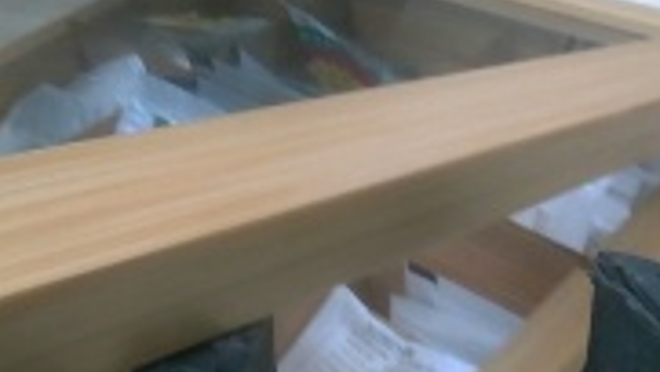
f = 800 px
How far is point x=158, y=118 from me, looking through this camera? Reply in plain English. Depth: 9.1 inches.
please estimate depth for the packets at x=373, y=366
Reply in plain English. 7.5 inches or so.
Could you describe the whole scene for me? A broad, light wood-coloured beam crosses the view diagonally, with open compartments on either side of it. Inside them are many whitish items that look like packets or papers, some with printing. Dark gripper-like parts show at the bottom edge, and the picture is rather blurry.
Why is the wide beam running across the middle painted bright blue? It isn't blue; it's light wood-coloured.
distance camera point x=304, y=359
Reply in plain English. Maybe 8.0 inches.
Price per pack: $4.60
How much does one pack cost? $4.60
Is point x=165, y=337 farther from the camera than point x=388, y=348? no
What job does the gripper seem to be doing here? It seems to be reaching in to pick or sort the items held in the wooden compartments.
